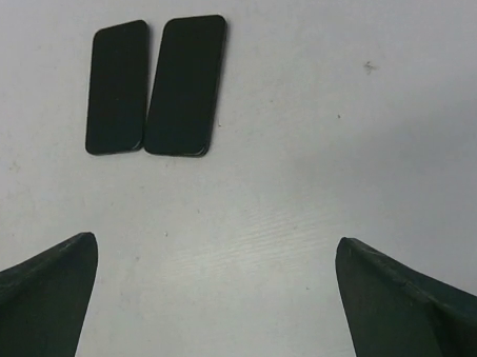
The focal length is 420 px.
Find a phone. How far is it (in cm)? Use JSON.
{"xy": [180, 118], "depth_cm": 39.6}
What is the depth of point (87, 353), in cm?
39.3
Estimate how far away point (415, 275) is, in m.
0.102
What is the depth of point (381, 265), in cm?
10.9
